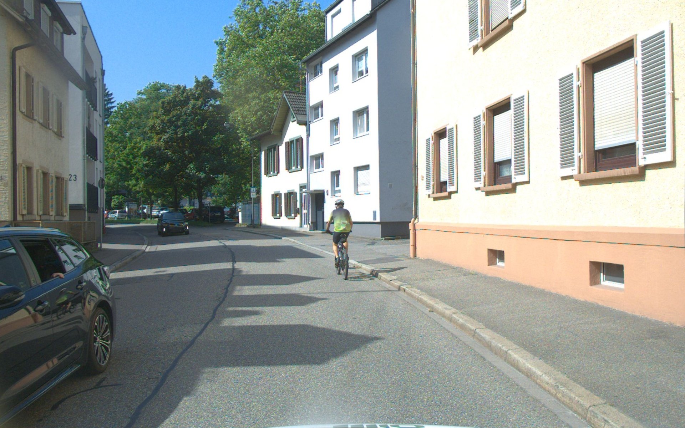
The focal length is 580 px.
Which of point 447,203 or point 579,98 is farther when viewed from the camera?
point 447,203

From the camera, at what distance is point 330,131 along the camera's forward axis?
32968 mm

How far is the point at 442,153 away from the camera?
1498 centimetres

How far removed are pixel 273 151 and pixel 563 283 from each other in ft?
115

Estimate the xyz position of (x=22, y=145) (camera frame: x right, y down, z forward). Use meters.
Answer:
(-9.83, -1.86, 17.41)

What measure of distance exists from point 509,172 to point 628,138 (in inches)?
163

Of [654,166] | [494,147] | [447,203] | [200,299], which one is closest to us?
[654,166]

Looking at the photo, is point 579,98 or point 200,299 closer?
point 579,98

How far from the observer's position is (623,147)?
26.3ft

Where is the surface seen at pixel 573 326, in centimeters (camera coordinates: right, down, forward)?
(264, 130, 674)

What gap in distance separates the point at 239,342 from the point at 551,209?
5.43 m

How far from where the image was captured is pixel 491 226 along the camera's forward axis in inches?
453

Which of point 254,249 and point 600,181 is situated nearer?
point 600,181

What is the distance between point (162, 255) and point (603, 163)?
18054 mm

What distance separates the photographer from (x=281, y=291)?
36.3 ft

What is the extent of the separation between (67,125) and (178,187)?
4577cm

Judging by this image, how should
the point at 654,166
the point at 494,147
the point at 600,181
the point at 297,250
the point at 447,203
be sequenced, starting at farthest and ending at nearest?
1. the point at 297,250
2. the point at 447,203
3. the point at 494,147
4. the point at 600,181
5. the point at 654,166

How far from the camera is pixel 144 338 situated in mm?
7153

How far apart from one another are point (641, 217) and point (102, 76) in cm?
3748

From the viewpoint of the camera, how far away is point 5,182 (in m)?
16.1

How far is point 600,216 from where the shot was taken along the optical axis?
8.01 meters

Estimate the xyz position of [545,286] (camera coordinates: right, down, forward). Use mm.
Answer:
(3218, 1186, 9391)

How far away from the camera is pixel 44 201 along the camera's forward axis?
804 inches
